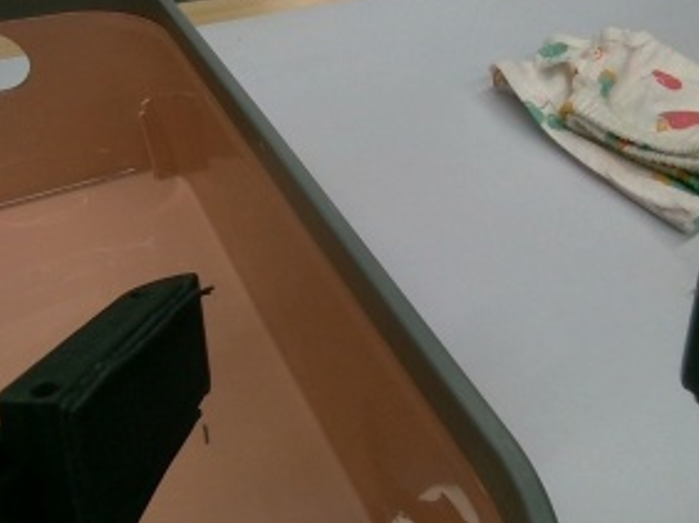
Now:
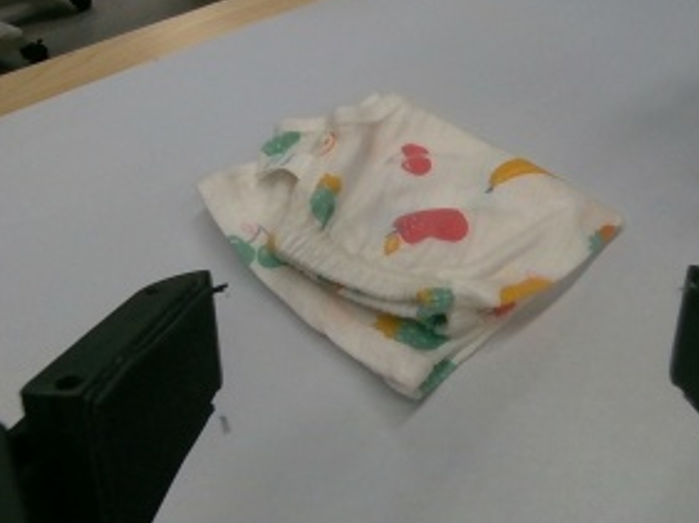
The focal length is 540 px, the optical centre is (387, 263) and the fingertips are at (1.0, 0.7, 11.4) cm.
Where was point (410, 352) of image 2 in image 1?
[687, 195]
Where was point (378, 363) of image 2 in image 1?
[659, 198]
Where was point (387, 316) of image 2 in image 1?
[666, 169]
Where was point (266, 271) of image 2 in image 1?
[554, 131]
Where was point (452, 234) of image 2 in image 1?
out of view
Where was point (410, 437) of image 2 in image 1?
[684, 255]
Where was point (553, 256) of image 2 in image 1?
out of view
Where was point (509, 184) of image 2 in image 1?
out of view
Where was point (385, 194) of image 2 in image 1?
[647, 96]
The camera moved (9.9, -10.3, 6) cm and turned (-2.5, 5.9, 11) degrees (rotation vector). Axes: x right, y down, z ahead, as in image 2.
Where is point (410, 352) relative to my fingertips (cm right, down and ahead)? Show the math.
In image 1: (687, 195)
Lens distortion: small
Corrected for the turn = (687, 195) rotated by (2.5, -5.9, -11) degrees = (601, 126)
Shift in y = 126 - 352 = -226 px
Pixels from centre = 126 - 263 = -137 px
Depth = (focal length * move down - pixels from centre * move ahead) / shift = (540 * (-10.3) - (-137) * 6) / (-226) = (-5562 - (-822)) / (-226) = -4740 / (-226) = 21.0 cm
Right of the camera = (x - centre x) * depth / focal length = (410 - 387) * 21.0 / 540 = 0.9 cm
Down from the camera = (y - centre y) * depth / focal length = (352 - 263) * 21.0 / 540 = 3.5 cm
From the fingertips = (right, down, depth) - fingertips = (0.9, 3.5, 21.0) - (1.0, 0.7, 11.4) = (-0.1, 2.8, 9.6) cm
Between the fingers? no
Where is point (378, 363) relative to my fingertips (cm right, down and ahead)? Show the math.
In image 1: (659, 198)
Lens distortion: small
Corrected for the turn = (659, 198) rotated by (2.5, -5.9, -11) degrees = (576, 134)
Shift in y = 134 - 363 = -229 px
Pixels from centre = 134 - 263 = -129 px
Depth = (focal length * move down - pixels from centre * move ahead) / shift = (540 * (-10.3) - (-129) * 6) / (-229) = (-5562 - (-774)) / (-229) = -4788 / (-229) = 20.9 cm
Right of the camera = (x - centre x) * depth / focal length = (378 - 387) * 20.9 / 540 = -0.3 cm
Down from the camera = (y - centre y) * depth / focal length = (363 - 263) * 20.9 / 540 = 3.9 cm
From the fingertips = (right, down, depth) - fingertips = (-0.3, 3.9, 20.9) - (1.0, 0.7, 11.4) = (-1.3, 3.2, 9.5) cm
Between the fingers? no
